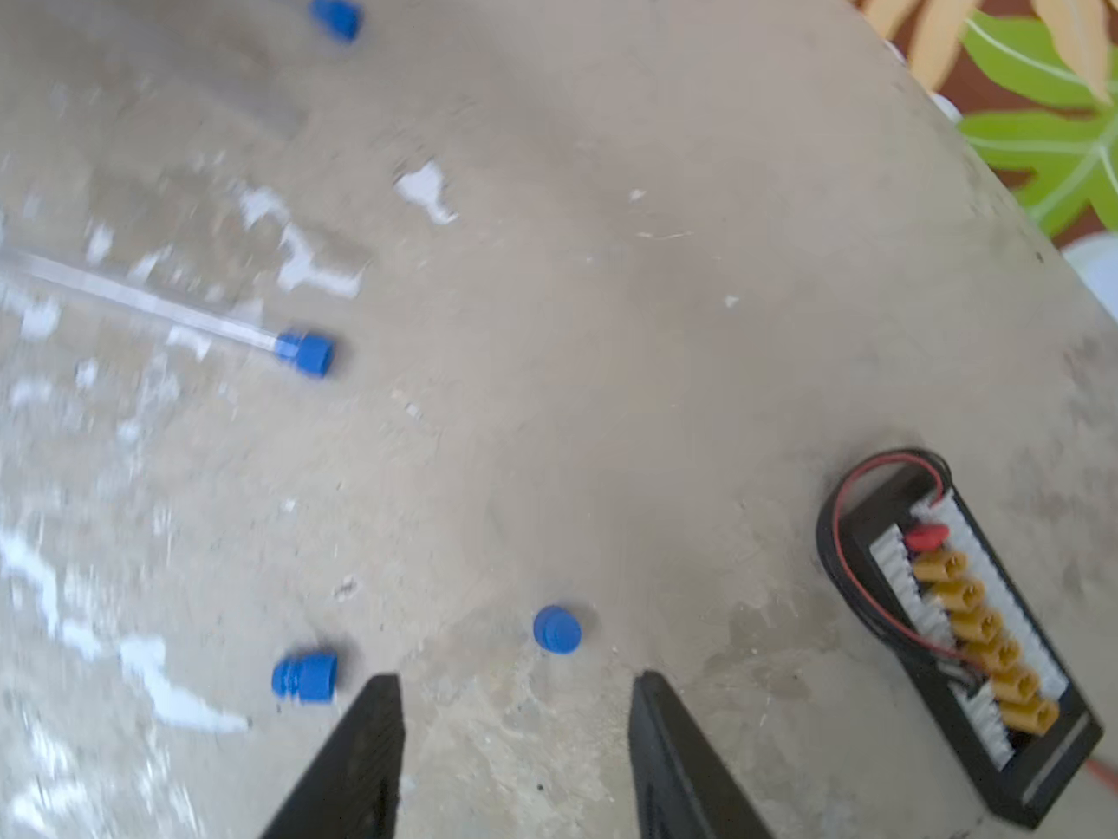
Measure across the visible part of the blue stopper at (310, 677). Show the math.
True span ~ 2.3 cm
Endpoints: (272, 677), (335, 677)
Apparent span = 335 - 272 = 63 px
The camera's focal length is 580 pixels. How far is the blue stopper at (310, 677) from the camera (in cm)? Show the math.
Distance = focal length * true span / apparent span = 580 * 2.3 / 63 = 21.2 cm
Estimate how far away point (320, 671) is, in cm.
21.3
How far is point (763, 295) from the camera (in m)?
0.311
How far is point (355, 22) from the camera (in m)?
0.283
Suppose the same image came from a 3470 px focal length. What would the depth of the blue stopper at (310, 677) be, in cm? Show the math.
Distance = focal length * true span / apparent span = 3470 * 2.3 / 63 = 126.7 cm
